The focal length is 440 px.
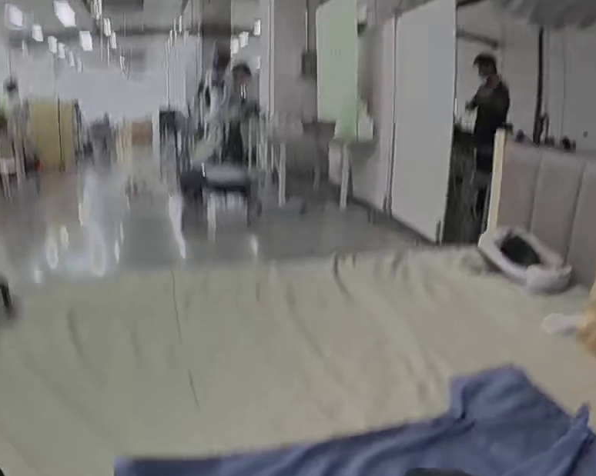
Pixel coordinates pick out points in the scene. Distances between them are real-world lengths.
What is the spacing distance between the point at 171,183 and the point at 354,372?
502.2cm

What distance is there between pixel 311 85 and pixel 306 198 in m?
2.219

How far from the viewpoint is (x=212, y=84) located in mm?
4206

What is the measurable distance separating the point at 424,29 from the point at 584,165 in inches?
97.86

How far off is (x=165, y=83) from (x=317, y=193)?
3.807 m

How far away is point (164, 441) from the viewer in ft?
1.593

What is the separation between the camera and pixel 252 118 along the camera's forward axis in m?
4.576

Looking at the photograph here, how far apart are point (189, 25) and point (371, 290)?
7454 mm

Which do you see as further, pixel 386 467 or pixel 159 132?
pixel 159 132

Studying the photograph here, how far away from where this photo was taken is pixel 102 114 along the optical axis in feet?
22.107

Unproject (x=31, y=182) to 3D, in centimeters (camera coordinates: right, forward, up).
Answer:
(-371.7, 538.1, 85.9)

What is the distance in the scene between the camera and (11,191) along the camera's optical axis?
191.27 inches

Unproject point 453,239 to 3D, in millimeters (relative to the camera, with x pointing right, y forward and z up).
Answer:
(1263, 3455, 2)

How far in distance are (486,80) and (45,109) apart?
6.405m

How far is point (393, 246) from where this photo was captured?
3264 millimetres

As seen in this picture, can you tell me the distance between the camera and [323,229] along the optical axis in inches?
142.15

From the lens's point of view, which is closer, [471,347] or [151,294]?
[471,347]

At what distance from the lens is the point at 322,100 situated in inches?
189.62

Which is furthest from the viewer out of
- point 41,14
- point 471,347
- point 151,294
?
point 41,14

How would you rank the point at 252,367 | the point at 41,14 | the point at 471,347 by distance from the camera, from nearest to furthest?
the point at 252,367 < the point at 471,347 < the point at 41,14

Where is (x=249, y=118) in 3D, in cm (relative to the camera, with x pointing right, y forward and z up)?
(-48.9, 455.1, 127.6)

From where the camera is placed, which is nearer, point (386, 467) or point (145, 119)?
point (386, 467)

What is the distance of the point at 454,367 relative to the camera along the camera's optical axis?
0.712m
